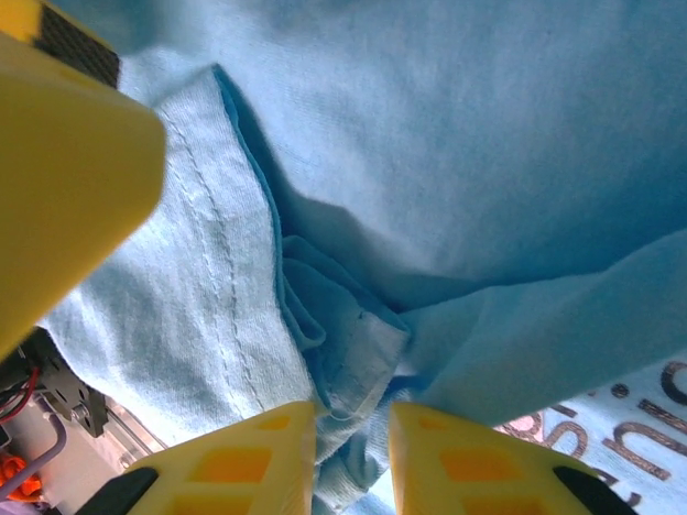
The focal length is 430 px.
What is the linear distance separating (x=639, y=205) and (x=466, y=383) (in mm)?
43

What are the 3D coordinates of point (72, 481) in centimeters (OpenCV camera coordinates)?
(-31.5, 26.0, 49.3)

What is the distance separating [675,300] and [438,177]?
0.05 metres

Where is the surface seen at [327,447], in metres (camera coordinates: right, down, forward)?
(-0.004, 0.043, 0.097)

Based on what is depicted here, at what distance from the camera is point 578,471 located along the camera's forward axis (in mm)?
61

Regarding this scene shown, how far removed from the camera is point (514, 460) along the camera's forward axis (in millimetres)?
65

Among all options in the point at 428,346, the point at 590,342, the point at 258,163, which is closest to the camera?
the point at 590,342

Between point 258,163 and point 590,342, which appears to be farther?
point 258,163

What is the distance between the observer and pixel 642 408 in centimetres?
9.0

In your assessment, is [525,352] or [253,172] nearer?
[525,352]

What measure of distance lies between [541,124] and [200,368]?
96mm

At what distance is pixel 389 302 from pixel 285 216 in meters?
0.04

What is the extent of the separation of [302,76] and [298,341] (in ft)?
0.19

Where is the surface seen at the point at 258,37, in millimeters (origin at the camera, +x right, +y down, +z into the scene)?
(-19, -50, 98)

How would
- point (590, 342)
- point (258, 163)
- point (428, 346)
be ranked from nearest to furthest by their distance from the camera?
1. point (590, 342)
2. point (428, 346)
3. point (258, 163)

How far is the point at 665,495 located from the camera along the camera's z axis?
0.09 metres

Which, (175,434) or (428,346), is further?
(175,434)

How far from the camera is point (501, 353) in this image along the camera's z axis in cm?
7.6

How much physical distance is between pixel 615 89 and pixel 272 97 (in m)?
0.07

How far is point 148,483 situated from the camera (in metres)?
0.06

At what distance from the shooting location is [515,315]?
7.8 centimetres

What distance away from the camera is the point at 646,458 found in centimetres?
9.4

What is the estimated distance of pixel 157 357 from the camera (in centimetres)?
12.3
